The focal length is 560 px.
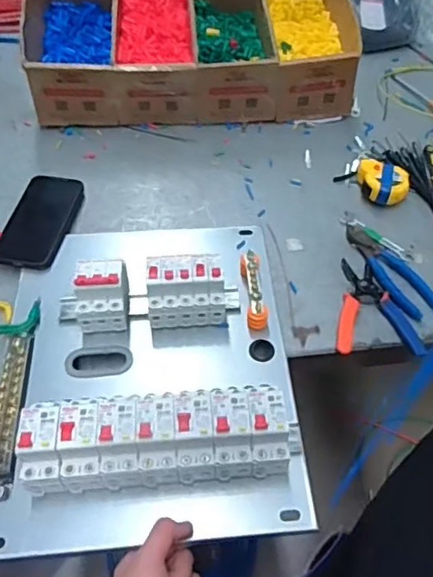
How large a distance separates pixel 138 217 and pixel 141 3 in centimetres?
46.3

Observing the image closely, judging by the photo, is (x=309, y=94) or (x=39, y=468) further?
(x=309, y=94)

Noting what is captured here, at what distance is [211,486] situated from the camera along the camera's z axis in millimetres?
561

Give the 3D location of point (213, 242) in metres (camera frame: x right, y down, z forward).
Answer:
(-0.004, -0.065, 0.775)

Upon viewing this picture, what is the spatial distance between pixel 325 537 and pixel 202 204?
2.004 feet

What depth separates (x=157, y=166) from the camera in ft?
2.875

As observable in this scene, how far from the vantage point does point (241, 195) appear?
0.846m

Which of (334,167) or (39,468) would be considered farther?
(334,167)

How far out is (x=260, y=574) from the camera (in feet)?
3.141

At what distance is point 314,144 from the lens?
3.014 ft

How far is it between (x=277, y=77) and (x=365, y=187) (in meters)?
0.221

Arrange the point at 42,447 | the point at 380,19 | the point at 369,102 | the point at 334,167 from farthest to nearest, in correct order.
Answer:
1. the point at 380,19
2. the point at 369,102
3. the point at 334,167
4. the point at 42,447

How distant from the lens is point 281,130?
94.4 cm

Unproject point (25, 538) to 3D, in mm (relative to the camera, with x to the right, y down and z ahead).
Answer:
(-179, 234, 538)

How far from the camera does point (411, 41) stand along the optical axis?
1096mm

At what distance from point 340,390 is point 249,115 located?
56.5cm

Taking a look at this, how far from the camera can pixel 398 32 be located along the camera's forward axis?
1.072 m

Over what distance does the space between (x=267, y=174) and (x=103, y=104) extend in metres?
0.285

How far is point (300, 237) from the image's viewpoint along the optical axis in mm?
802

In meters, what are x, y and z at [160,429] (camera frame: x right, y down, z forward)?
(-0.052, 0.131, 0.526)

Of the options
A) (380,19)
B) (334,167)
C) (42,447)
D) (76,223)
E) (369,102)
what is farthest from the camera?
(380,19)

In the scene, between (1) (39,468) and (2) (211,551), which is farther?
(2) (211,551)

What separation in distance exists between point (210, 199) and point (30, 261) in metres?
0.274
